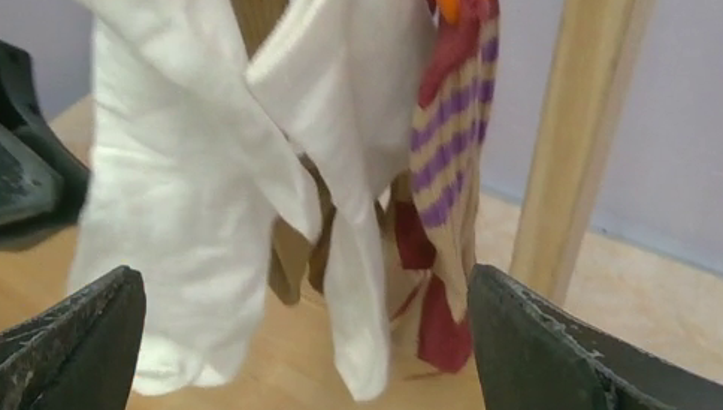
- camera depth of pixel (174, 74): 17.9 cm.
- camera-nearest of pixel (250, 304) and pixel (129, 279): Pixel (129, 279).
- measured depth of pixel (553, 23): 53.4 cm.
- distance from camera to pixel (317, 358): 53.4 cm.
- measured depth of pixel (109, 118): 21.0 cm.
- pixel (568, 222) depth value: 20.9 cm.
